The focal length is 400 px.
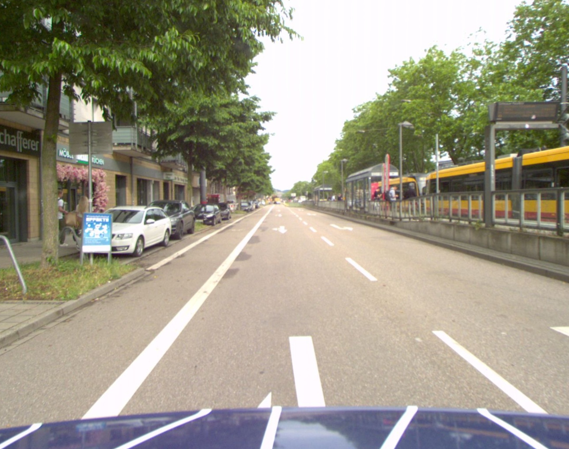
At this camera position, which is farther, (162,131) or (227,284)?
(162,131)

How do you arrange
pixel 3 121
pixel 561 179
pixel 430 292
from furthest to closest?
pixel 561 179 → pixel 3 121 → pixel 430 292

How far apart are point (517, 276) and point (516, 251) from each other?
1097mm

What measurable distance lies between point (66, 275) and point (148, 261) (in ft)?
13.6

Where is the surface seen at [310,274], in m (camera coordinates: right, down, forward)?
(0.58, 1.12, 9.18)

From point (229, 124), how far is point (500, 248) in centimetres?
1798

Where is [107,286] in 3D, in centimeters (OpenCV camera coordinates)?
(-350, 121, 787)

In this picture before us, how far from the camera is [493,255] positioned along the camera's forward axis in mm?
9928

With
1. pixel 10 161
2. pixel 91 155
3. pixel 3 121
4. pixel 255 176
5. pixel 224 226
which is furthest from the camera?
pixel 255 176

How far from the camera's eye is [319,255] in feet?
39.5

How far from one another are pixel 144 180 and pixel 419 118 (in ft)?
93.0

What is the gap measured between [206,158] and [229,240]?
7462 mm

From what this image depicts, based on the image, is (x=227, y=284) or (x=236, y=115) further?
(x=236, y=115)

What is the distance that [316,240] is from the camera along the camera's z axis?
1615 centimetres

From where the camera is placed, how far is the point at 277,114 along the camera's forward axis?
23.5 m

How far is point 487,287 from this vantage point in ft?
23.5

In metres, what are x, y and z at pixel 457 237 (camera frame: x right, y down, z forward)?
(5.09, 0.38, 12.02)

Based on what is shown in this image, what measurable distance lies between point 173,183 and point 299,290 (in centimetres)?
2799

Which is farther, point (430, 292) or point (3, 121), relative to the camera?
point (3, 121)

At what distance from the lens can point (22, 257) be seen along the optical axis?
1141 centimetres

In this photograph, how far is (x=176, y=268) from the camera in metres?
10.5

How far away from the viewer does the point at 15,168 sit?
14.0 m

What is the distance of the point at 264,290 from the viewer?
7.65 meters
